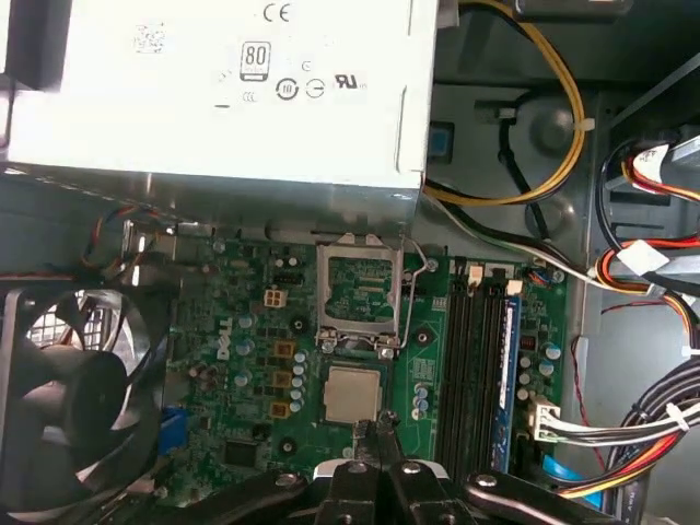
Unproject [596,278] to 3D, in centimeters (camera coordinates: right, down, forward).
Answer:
(13.6, 0.5, 23.5)

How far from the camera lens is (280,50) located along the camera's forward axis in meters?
0.127

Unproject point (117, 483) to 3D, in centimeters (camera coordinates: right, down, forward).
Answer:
(-10.5, 9.8, 19.5)

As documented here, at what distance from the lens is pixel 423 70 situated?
0.121 metres

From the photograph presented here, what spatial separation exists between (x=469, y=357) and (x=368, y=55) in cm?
18.1

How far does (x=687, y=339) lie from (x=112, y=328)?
27.6 cm

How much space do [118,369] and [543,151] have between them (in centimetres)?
26.0

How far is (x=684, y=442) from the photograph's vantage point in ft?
0.835

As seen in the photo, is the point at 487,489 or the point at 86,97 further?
the point at 86,97

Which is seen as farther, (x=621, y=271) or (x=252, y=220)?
(x=252, y=220)

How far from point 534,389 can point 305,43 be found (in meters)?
0.218

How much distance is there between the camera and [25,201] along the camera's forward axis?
0.163m

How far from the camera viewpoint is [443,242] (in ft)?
0.880

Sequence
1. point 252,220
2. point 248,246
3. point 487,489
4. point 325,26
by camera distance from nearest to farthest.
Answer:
point 487,489 < point 325,26 < point 252,220 < point 248,246

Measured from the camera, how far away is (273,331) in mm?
268

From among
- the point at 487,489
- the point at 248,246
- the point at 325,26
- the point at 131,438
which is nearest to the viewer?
the point at 487,489

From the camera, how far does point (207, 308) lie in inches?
10.82

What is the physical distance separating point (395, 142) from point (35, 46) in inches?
4.62

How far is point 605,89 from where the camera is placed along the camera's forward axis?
25.4 centimetres

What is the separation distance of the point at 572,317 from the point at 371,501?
0.217 m

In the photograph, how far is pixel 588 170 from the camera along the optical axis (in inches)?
10.18

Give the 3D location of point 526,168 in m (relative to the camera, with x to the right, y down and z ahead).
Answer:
(0.110, -0.061, 0.265)
